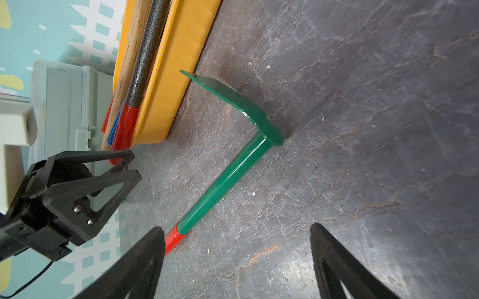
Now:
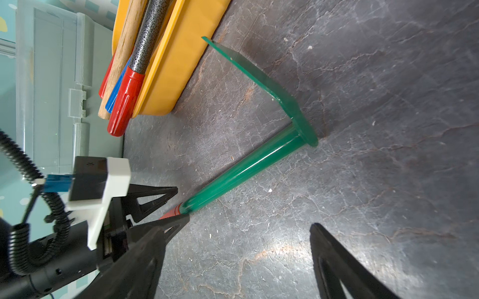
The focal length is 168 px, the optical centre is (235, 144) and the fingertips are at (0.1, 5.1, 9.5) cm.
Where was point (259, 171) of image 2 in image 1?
[241, 177]
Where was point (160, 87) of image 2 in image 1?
[153, 116]
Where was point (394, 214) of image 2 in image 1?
[352, 193]
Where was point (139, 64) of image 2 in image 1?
[134, 100]
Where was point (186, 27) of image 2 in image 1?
[170, 63]
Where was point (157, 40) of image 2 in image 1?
[148, 79]
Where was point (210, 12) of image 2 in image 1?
[189, 50]
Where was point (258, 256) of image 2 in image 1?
[251, 261]
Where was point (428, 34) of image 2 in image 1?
[347, 44]
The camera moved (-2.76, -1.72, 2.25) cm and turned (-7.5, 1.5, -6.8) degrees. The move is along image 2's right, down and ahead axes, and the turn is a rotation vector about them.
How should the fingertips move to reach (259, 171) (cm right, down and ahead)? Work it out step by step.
In image 1: (241, 177)
Lens distortion: small
With the camera's turn undone = (241, 177) rotated by (7.5, -1.5, 6.8) degrees = (234, 155)
Disparity in x = 234 - 259 = -25 px
Pixels from centre = 234 - 235 = -1 px
Depth = (focal length × move right - pixels from centre × move ahead) / disparity = (168 × (-2.76) - (-1) × 2.25) / (-25) = (-463.68 - (-2.25)) / (-25) = -461.43 / (-25) = 18.5 cm
Right of the camera ≈ 2.6 cm
Down from the camera ≈ 2.7 cm
Offset = (right, down, depth) - fingertips = (2.6, 2.7, 18.5) - (0.1, 5.1, 9.5) = (2.5, -2.4, 9.0) cm
Between the fingers? no
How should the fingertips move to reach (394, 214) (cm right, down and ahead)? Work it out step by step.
In image 1: (352, 193)
Lens distortion: small
With the camera's turn undone = (352, 193) rotated by (7.5, -1.5, 6.8) degrees = (337, 182)
Disparity in x = 337 - 394 = -57 px
Pixels from centre = 337 - 235 = 102 px
Depth = (focal length × move right - pixels from centre × move ahead) / disparity = (168 × (-2.76) - 102 × 2.25) / (-57) = (-463.68 - 229.5) / (-57) = -693.18 / (-57) = 12.2 cm
Right of the camera ≈ 11.6 cm
Down from the camera ≈ 4.7 cm
Offset = (right, down, depth) - fingertips = (11.6, 4.7, 12.2) - (0.1, 5.1, 9.5) = (11.5, -0.4, 2.7) cm
Between the fingers? no
